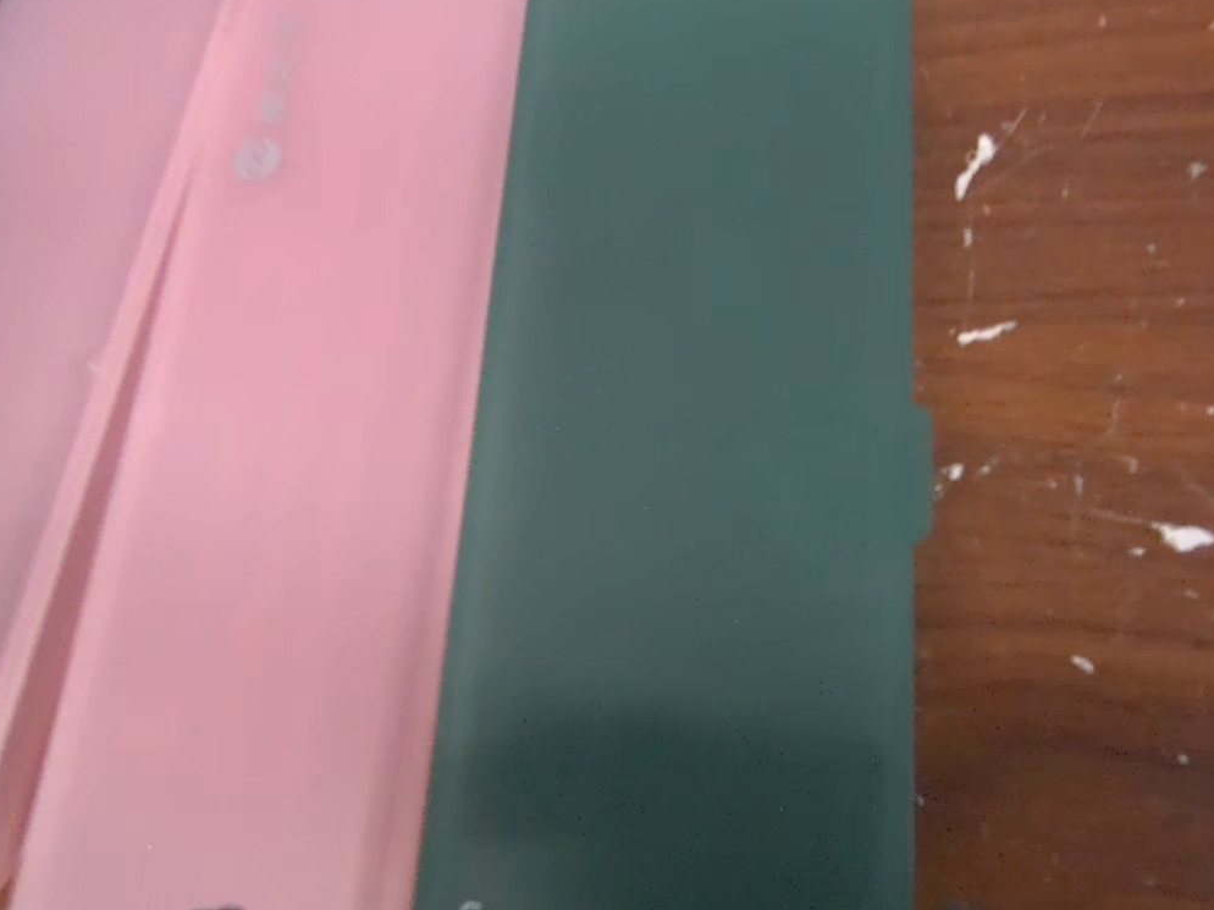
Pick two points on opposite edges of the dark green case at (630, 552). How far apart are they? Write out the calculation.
Real size ≈ 7.1 cm
Edges: (460, 548), (914, 559)
Size in pixels = √((914 − 460)² + (559 − 548)²) = 454 px
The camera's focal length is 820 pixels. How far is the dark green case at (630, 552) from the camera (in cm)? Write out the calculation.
Depth = focal length × real size / size in pixels = 820 × 7.1 / 454 = 12.8 cm
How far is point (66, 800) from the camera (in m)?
0.152
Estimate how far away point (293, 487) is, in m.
0.158
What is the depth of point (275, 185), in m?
0.182
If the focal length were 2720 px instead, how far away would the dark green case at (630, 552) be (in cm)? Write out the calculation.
Depth = focal length × real size / size in pixels = 2720 × 7.1 / 454 = 42.5 cm
